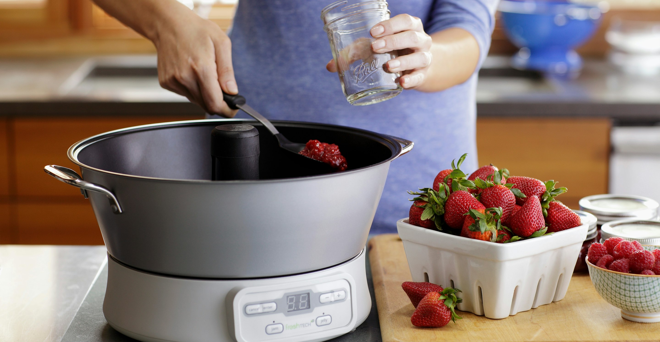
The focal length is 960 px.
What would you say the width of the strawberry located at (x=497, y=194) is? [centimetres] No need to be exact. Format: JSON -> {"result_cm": 3}
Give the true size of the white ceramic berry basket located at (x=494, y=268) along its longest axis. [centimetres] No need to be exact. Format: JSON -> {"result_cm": 15}
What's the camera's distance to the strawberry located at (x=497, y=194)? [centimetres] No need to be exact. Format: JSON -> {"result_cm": 89}
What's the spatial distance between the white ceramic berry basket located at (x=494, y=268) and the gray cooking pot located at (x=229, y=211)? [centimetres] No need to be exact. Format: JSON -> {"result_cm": 25}
